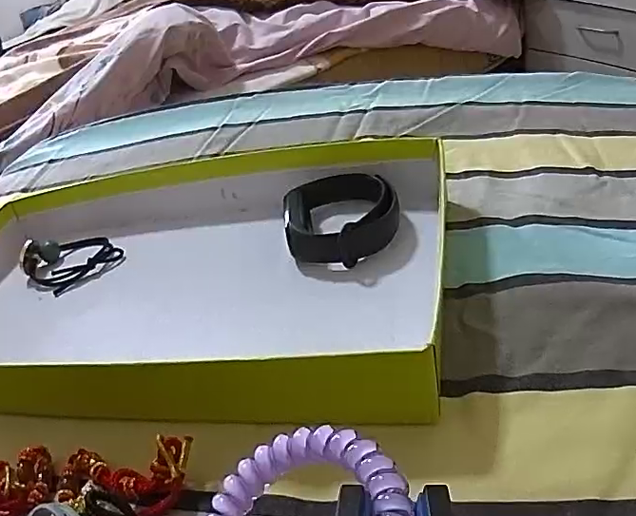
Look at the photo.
<question>Find a lime green box and give the pixel. Answer "missing" if you can't see it.</question>
<answer>(164, 376)</answer>
<question>Find the distance between the charm at (74, 267) and the camera. [cm] Leave out the unit. Answer "missing" if you can't see it.</question>
<answer>30.0</answer>
